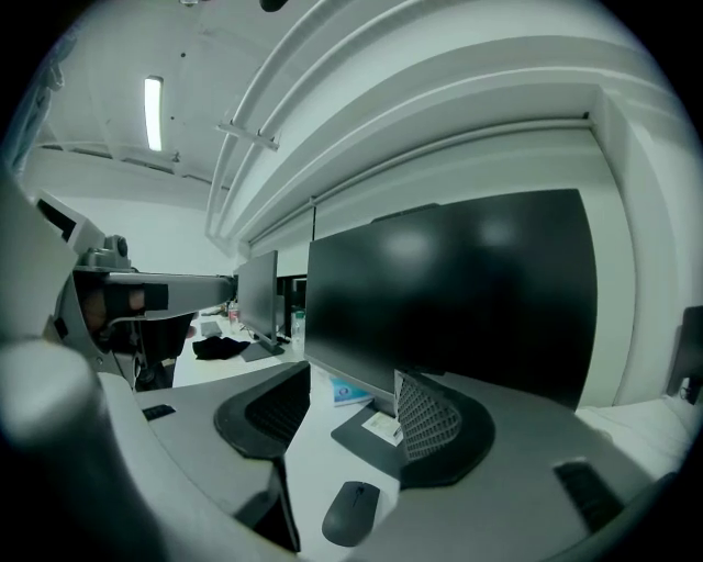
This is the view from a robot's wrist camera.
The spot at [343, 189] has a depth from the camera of 1.02 metres.
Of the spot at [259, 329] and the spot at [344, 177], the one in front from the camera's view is the spot at [259, 329].
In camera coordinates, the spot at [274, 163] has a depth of 1.13 metres.
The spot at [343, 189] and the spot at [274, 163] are 0.70 metres apart.
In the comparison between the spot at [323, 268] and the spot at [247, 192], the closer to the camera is the spot at [323, 268].
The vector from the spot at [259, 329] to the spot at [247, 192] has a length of 1.82 metres.
